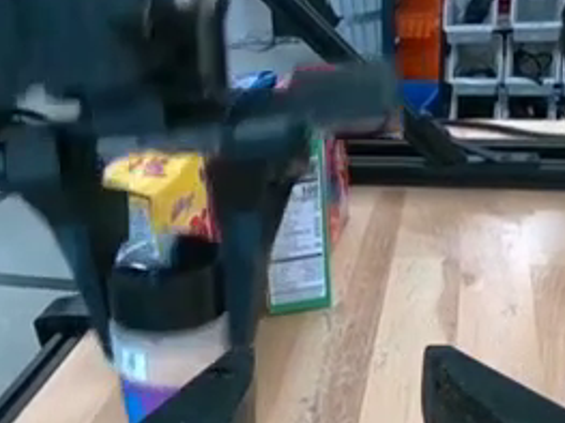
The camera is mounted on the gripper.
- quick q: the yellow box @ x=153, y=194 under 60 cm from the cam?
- Yes.
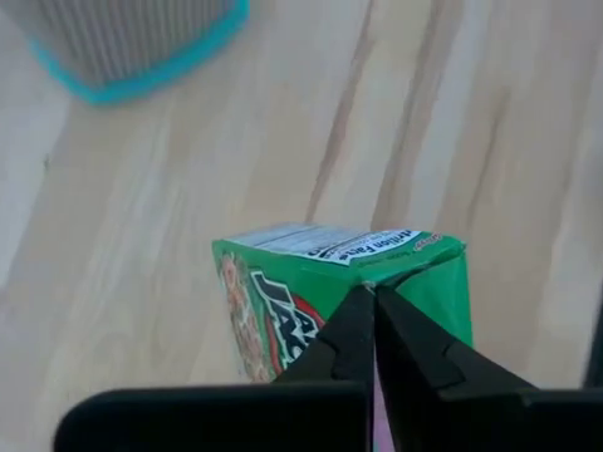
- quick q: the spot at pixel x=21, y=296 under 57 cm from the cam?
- Yes.
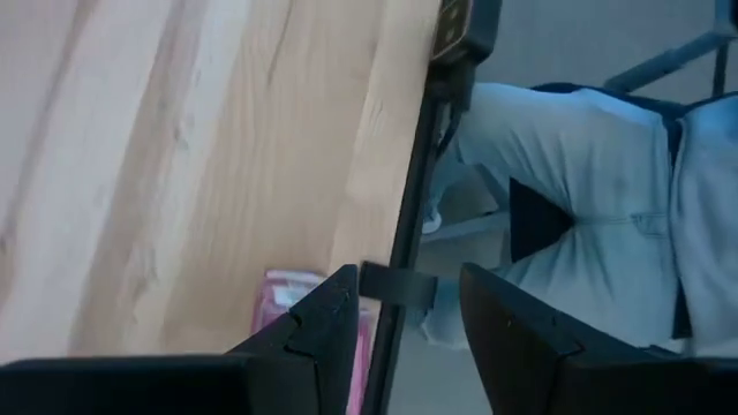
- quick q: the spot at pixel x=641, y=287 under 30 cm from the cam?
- No.
